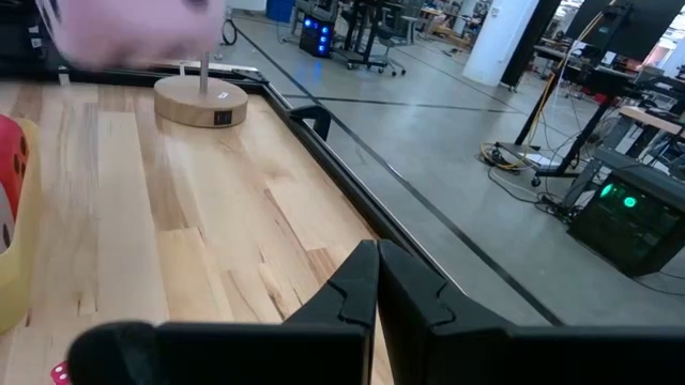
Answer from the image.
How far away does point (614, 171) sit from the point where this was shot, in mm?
2182

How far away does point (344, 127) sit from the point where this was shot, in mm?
2991

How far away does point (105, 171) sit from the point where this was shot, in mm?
378

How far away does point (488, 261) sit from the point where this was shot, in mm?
1924

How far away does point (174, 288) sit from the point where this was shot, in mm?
280

